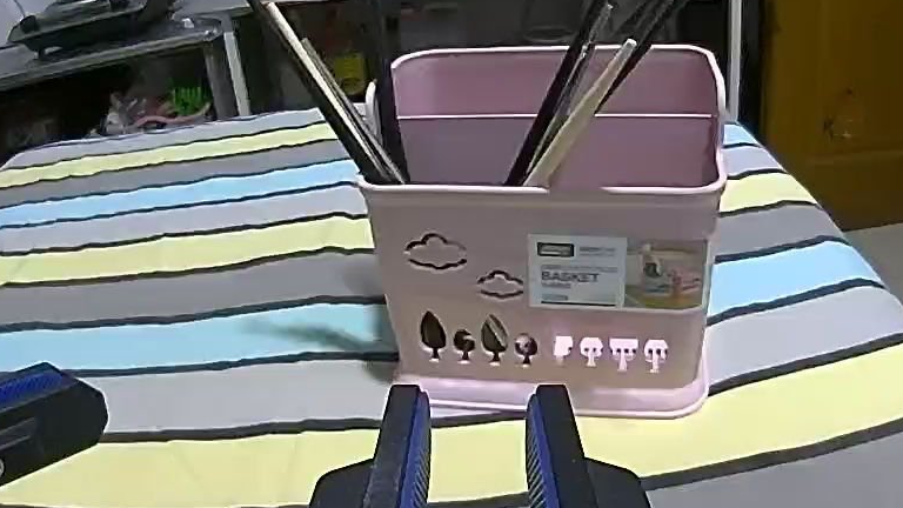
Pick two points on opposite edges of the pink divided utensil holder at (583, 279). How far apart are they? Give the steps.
Real span ≈ 13.7 cm
Edges: (372, 231), (714, 231)
Apparent span = 714 − 372 = 342 px
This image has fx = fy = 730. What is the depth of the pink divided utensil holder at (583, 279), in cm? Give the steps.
Distance = focal length × real span / apparent span = 730 × 13.7 / 342 = 29.2 cm
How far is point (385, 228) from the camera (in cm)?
29.5
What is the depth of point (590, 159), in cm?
30.3
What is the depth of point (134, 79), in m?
1.366
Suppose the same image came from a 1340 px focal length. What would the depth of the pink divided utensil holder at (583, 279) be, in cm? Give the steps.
Distance = focal length × real span / apparent span = 1340 × 13.7 / 342 = 53.7 cm
